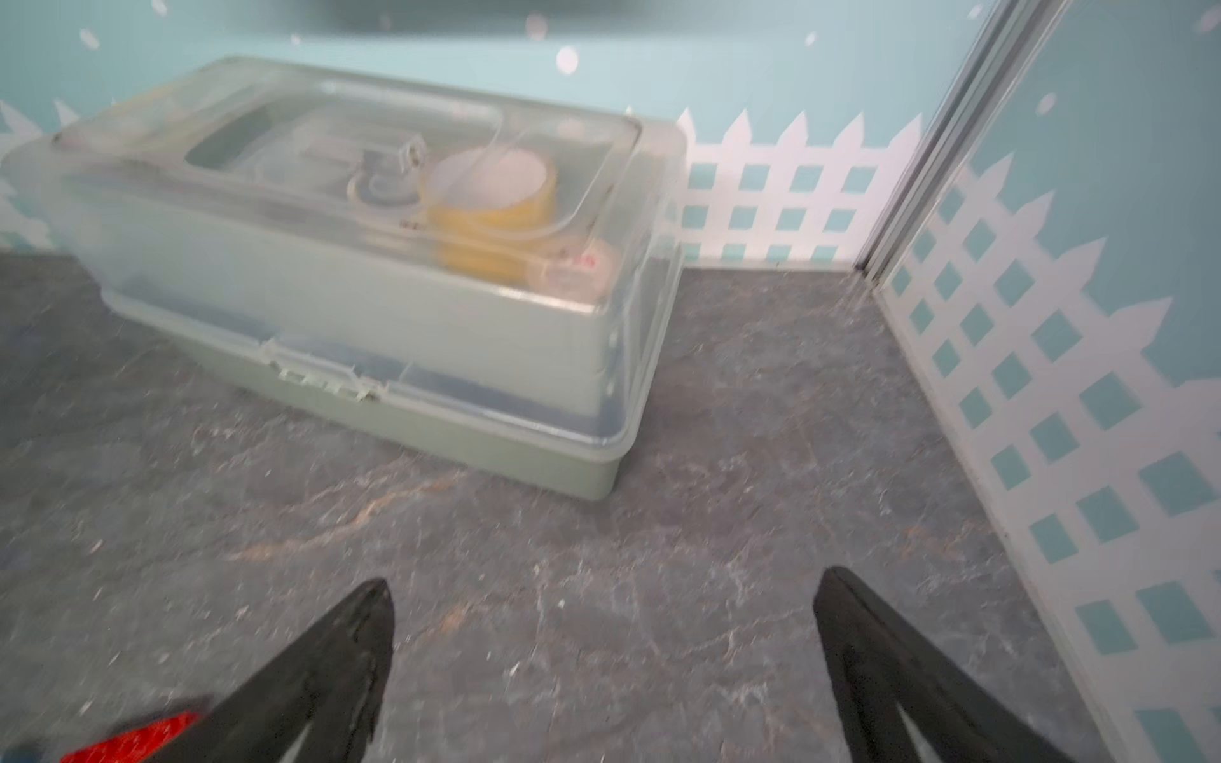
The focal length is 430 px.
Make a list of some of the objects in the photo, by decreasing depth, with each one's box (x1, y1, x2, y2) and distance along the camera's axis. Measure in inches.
- yellow tape roll: [420, 148, 556, 286], 10.1 in
- clear plastic storage box: [3, 58, 686, 498], 8.9 in

